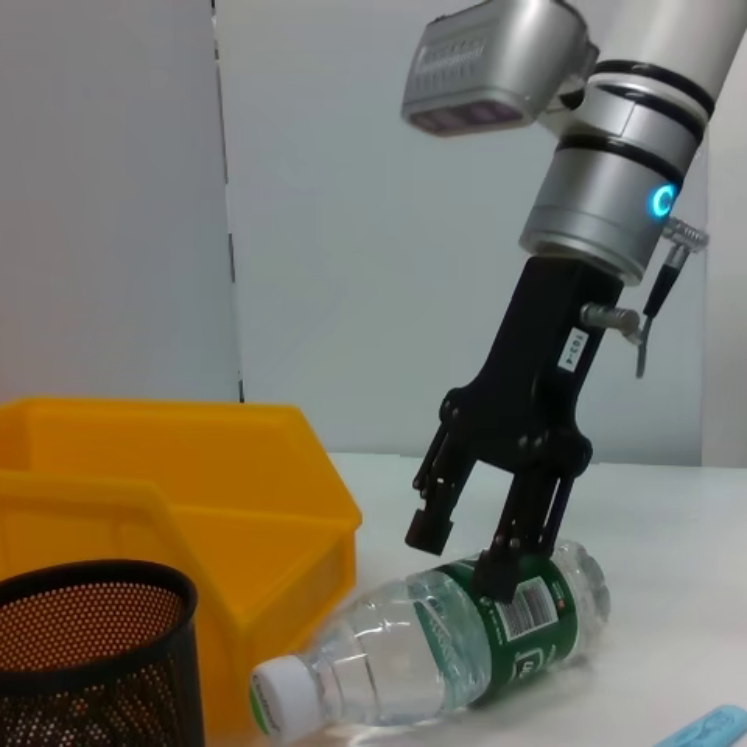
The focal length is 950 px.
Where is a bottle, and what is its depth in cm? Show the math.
Position in the image: (452, 638)
Edge pixels: (408, 576), (450, 713)
Span in the image = sqrt((450 - 408)**2 + (713 - 576)**2) = 143 px
Actual span ~ 6.0 cm
Depth = focal length * actual span / span in the image = 950 * 6.0 / 143 = 39.9 cm
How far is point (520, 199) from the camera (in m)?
0.78
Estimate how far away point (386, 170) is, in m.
0.81
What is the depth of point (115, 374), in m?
0.69
